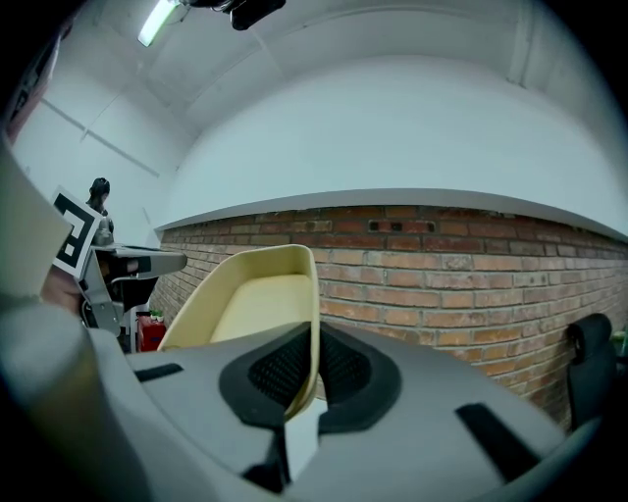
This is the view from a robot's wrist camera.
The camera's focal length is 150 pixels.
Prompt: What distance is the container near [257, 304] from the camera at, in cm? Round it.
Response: About 16 centimeters

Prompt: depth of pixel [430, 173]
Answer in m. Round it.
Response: About 0.32 meters

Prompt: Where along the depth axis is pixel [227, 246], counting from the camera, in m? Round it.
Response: About 0.75 meters

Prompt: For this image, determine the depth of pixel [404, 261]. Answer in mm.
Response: About 420 millimeters

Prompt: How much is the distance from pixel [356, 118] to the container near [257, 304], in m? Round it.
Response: About 0.72 meters

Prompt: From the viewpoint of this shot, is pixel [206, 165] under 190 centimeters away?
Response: Yes

